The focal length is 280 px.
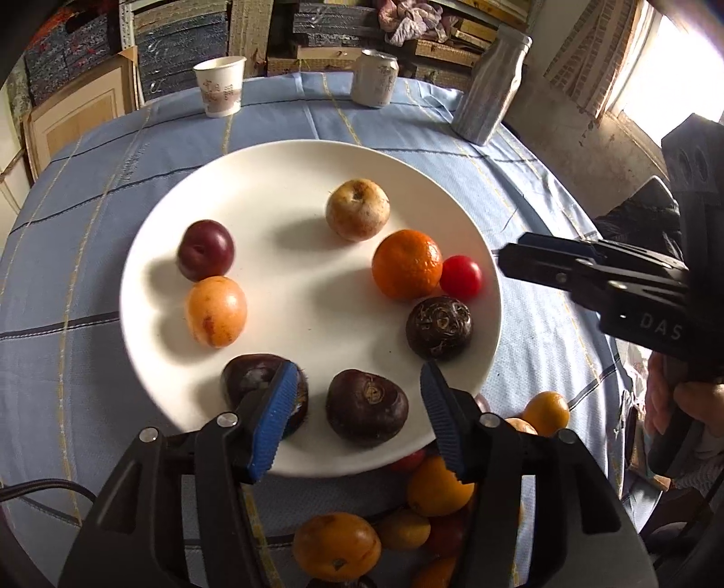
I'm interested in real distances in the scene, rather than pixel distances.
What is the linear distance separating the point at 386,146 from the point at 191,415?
33.0 centimetres

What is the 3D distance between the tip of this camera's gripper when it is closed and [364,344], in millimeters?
40

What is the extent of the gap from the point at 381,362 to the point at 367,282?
58 millimetres

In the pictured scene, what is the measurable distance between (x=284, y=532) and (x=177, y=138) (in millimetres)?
422

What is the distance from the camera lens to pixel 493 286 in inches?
6.93

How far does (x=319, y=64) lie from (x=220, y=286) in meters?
1.23

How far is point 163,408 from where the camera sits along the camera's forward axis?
0.334 feet

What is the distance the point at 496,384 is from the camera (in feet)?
0.60

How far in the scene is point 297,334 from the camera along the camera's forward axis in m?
0.17

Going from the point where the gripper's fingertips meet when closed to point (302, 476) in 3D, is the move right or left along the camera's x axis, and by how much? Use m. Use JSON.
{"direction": "left", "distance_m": 0.025}

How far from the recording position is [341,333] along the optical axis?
0.562 feet

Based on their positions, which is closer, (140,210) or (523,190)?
(140,210)

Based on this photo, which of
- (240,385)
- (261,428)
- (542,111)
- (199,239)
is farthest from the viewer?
(542,111)

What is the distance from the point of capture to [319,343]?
0.17 metres

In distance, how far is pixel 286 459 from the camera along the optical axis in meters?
0.11

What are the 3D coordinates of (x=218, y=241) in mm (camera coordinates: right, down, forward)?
(-82, -34, 147)

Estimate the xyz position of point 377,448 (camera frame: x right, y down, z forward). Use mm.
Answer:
(9, 72, 120)

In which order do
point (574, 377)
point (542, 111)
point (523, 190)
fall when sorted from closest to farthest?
point (574, 377)
point (523, 190)
point (542, 111)

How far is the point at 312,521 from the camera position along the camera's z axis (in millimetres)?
103

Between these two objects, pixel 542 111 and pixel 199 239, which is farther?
pixel 542 111

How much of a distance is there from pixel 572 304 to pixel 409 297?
0.21 metres

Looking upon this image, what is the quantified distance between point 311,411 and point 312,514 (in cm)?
6.6

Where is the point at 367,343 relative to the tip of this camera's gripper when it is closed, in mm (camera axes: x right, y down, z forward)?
(6, -7, 40)

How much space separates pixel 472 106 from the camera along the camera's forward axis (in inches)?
12.57

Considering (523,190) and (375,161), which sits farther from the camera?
(523,190)

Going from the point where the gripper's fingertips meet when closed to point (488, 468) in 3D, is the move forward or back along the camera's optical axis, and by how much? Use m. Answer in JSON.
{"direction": "back", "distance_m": 0.075}

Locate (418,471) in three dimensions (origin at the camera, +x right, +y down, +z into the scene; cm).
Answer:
(3.3, 9.3, 12.7)
